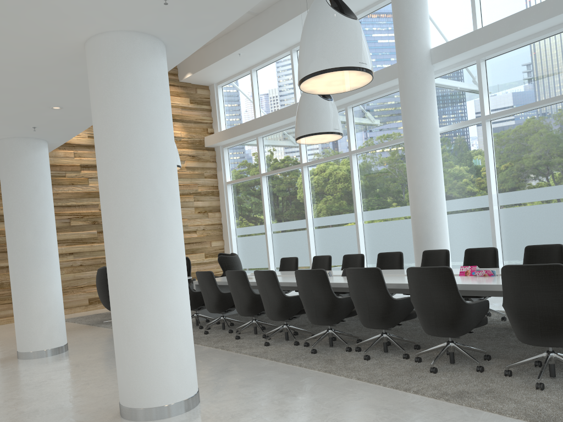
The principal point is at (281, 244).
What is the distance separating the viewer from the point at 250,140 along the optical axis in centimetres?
1387

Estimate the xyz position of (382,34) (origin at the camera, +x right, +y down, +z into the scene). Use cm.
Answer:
(217, -449, 1043)

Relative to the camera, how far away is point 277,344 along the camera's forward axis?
6.20 metres

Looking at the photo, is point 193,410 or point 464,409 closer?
point 464,409

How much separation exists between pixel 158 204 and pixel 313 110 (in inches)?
205

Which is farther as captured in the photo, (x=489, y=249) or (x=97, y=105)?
(x=489, y=249)

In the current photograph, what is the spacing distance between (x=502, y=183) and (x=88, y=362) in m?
7.35

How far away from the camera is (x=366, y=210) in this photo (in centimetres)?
1111

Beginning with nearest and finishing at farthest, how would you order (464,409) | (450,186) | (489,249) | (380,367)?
(464,409) < (380,367) < (489,249) < (450,186)

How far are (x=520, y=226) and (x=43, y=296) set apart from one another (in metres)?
7.78

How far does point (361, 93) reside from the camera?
411 inches

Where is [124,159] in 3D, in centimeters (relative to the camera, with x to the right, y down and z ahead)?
(-124, -67, 385)

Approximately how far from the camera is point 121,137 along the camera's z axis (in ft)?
12.7

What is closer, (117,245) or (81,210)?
(117,245)

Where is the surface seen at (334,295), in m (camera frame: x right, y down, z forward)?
(0.59, 0.57, 5.43)

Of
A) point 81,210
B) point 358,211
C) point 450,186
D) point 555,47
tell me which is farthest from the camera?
point 81,210

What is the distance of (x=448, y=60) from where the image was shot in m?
8.85

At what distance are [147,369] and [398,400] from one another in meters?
1.99

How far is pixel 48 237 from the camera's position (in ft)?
22.9

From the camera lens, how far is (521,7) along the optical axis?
8215 millimetres

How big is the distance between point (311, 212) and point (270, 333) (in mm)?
6298

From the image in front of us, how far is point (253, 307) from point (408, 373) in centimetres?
275

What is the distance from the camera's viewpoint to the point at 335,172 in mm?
11730
